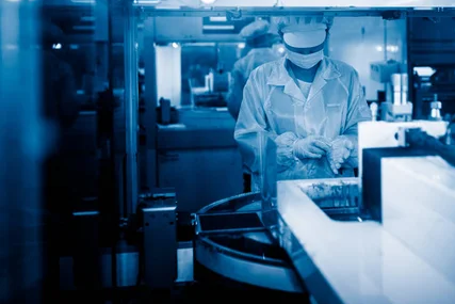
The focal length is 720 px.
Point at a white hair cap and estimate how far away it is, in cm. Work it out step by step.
Location: (305, 38)
Opposite edges: (285, 40), (325, 36)
Span in pixels = √((325 − 285)² + (40 − 36)²) = 40 px
Physical span ≈ 17.9 cm
Distance from the camera = focal length × physical span / span in pixels = 720 × 17.9 / 40 = 322.2 cm
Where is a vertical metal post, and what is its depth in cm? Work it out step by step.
Location: (130, 108)
Opposite edges: (126, 1), (130, 214)
Span in pixels = √((130 − 126)² + (214 − 1)²) = 213 px
Physical span ≈ 86.2 cm
Distance from the camera = focal length × physical span / span in pixels = 720 × 86.2 / 213 = 291.4 cm
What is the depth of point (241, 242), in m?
2.272
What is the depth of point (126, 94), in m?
2.918
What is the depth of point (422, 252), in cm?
185.8
